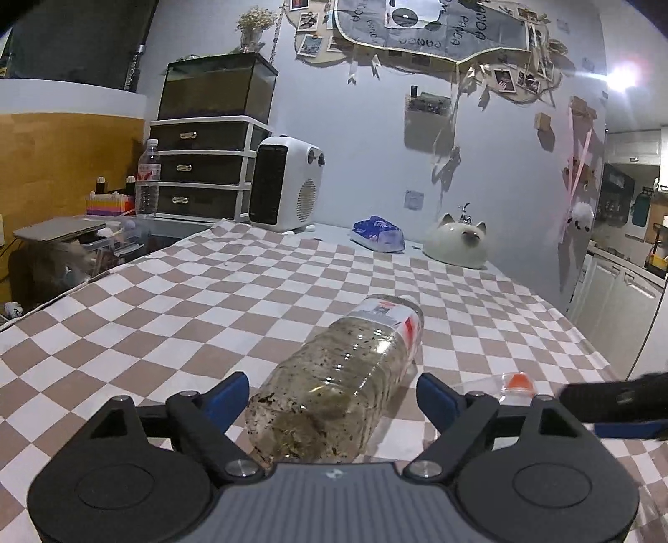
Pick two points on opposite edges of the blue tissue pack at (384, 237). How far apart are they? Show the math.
Physical size ≈ 14.0 cm
Edge pixels: (354, 223), (405, 247)
Size in the image = √((405 - 354)² + (247 - 223)²) = 56 px
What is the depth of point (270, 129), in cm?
83.7
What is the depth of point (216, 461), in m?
0.063
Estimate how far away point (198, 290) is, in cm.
36.5
